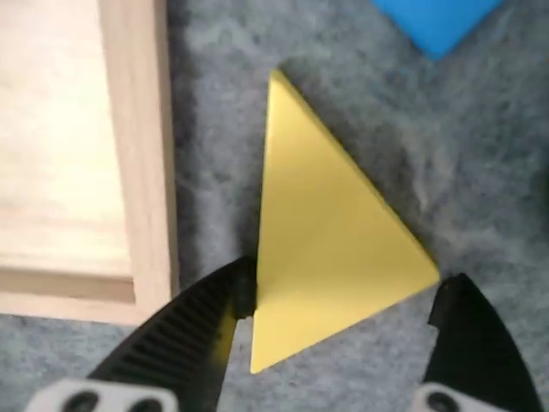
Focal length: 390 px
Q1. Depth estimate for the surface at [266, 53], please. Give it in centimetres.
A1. The surface at [266, 53] sits about 8.2 cm away.

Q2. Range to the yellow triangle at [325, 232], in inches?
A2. That's 3.9 in.

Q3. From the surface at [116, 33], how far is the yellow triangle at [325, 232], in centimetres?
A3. Estimated: 6.4 cm.

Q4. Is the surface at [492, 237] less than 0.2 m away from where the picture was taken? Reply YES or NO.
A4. YES.

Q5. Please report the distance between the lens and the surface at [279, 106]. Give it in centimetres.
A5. That's 8.2 cm.

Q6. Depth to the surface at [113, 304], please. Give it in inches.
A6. 4.4 in from the camera.

